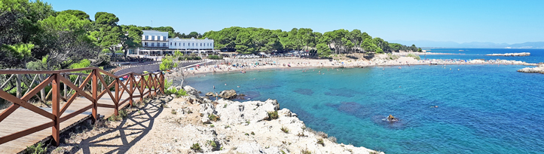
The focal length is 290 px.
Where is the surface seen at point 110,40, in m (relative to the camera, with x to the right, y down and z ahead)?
(-26.86, -6.07, 46.84)

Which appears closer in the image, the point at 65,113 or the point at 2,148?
the point at 2,148

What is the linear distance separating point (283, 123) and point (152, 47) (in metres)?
62.4

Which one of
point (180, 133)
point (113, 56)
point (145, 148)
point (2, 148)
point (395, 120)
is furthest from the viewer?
point (113, 56)

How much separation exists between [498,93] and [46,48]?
48.8 meters

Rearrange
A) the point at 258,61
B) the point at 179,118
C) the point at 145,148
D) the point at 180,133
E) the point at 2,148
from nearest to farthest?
the point at 2,148 → the point at 145,148 → the point at 180,133 → the point at 179,118 → the point at 258,61

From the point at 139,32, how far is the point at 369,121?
54.0 metres

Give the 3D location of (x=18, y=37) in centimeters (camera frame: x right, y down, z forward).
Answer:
(-1327, -207, 1462)

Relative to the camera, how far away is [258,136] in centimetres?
1438

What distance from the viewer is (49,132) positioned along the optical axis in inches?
275

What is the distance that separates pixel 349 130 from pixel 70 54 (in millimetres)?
20638

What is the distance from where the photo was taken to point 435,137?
1975 cm

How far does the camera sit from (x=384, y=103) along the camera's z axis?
30745 mm

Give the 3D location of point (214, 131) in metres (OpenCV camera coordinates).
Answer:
(-2.42, 2.29, 11.94)

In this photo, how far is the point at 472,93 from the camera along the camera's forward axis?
38033 millimetres

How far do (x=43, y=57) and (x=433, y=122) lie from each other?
90.6 ft

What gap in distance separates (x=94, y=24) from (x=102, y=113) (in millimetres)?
48981

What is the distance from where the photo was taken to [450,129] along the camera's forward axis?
21.7 metres

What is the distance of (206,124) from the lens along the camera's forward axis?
13608 millimetres

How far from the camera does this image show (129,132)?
922 centimetres

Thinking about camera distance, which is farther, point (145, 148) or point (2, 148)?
point (145, 148)

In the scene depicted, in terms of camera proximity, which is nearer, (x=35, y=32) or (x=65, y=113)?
(x=65, y=113)

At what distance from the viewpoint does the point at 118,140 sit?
838 centimetres
